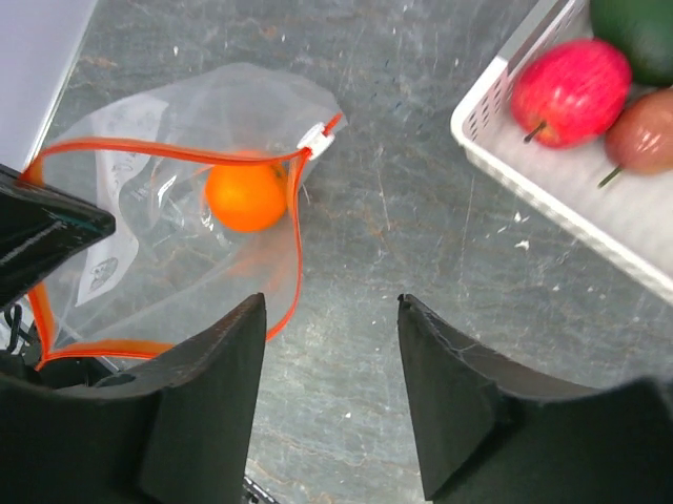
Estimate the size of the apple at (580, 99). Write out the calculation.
True size ≈ 7.3 cm
Endpoints: (538, 57), (608, 127)
Apparent size = √((608 − 538)² + (127 − 57)²) = 99 px
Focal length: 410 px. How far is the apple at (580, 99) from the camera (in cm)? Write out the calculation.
Distance = focal length × true size / apparent size = 410 × 7.3 / 99 = 30.2 cm
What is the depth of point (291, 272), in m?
0.430
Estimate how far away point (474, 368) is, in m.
0.081
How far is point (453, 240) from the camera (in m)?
0.382
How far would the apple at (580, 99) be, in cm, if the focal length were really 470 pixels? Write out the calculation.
Distance = focal length × true size / apparent size = 470 × 7.3 / 99 = 34.7 cm
